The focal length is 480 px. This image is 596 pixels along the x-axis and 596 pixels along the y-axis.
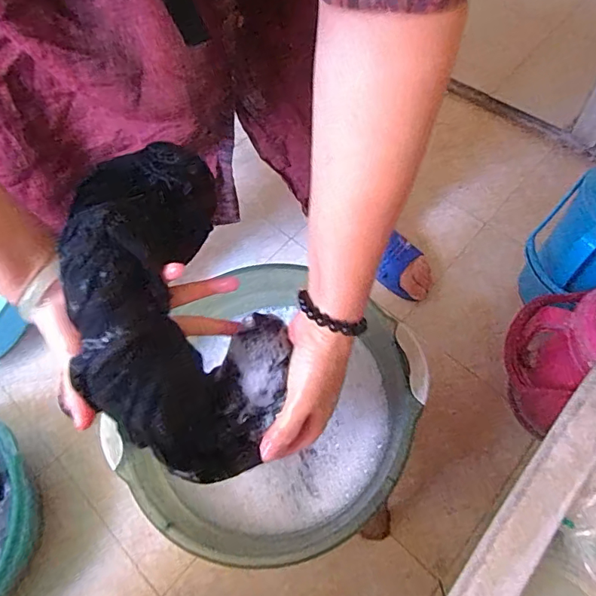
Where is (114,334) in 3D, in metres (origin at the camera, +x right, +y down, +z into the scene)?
(-0.123, 0.023, 0.331)

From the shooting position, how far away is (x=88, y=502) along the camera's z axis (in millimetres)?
858

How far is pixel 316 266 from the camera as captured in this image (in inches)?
14.32

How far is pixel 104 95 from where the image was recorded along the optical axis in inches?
18.98

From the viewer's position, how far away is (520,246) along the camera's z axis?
3.139 feet

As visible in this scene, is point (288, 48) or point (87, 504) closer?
point (288, 48)

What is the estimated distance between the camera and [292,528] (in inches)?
20.49

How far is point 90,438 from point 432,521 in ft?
2.002

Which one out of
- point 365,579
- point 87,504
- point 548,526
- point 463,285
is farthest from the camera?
point 463,285

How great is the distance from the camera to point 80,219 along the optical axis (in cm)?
34.2

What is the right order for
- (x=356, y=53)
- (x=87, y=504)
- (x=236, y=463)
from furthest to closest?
(x=87, y=504) > (x=236, y=463) > (x=356, y=53)

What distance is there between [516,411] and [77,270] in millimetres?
750

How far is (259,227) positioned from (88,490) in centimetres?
58.9

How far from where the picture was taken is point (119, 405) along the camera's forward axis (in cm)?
34.3

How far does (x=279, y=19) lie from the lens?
1.694ft

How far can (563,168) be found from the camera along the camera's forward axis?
39.93 inches

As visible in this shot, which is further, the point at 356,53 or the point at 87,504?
the point at 87,504

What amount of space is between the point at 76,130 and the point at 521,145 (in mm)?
971

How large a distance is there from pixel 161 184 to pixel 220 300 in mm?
228

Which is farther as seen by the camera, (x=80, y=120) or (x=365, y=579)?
(x=365, y=579)

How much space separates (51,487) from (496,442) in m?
0.766

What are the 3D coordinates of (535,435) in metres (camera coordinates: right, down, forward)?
(0.402, 0.228, 0.805)

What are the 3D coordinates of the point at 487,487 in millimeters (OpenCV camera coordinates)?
(308, 303, 785)
